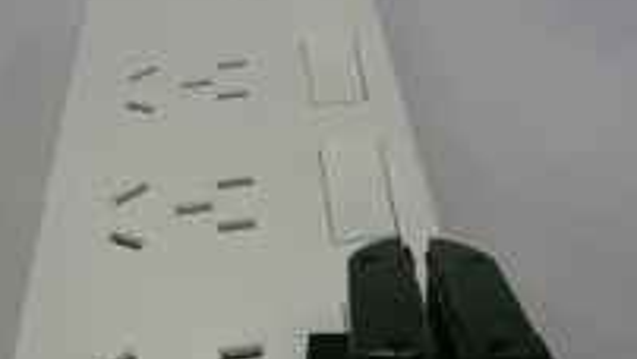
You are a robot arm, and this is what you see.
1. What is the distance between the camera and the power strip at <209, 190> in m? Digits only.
0.154
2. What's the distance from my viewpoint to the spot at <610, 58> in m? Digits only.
0.216
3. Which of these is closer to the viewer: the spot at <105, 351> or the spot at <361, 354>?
spot at <361, 354>
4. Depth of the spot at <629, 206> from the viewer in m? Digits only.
0.172
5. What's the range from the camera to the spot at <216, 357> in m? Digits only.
0.123
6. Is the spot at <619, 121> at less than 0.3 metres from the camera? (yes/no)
Yes.
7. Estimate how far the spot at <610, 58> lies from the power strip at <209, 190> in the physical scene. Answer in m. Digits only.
0.138
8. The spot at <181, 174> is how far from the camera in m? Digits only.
0.158
